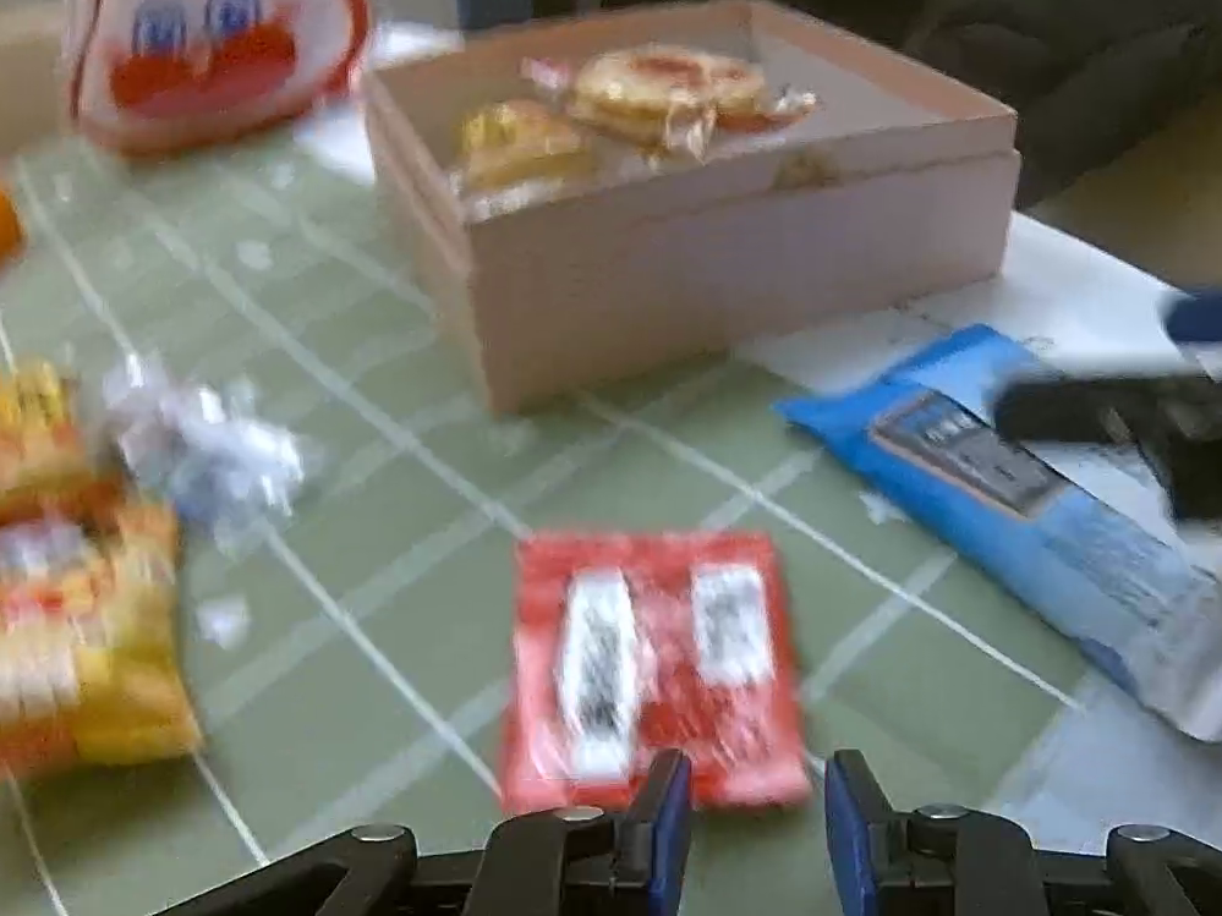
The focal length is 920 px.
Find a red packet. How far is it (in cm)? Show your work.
Pixel: (652, 668)
Endpoints: (513, 672), (797, 671)
Size in pixels = √((797 - 513)² + (672 - 671)²) = 284 px
Actual size ≈ 6.0 cm
Depth = focal length · actual size / size in pixels = 920 · 6.0 / 284 = 19.4 cm
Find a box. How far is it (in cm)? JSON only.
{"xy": [699, 234], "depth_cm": 26.2}
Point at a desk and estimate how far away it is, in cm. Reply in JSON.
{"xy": [356, 429], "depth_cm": 26.4}
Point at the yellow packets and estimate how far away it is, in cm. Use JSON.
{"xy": [32, 625], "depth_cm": 16.8}
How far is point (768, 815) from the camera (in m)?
0.179
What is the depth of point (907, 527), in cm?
23.7
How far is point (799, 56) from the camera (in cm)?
38.9
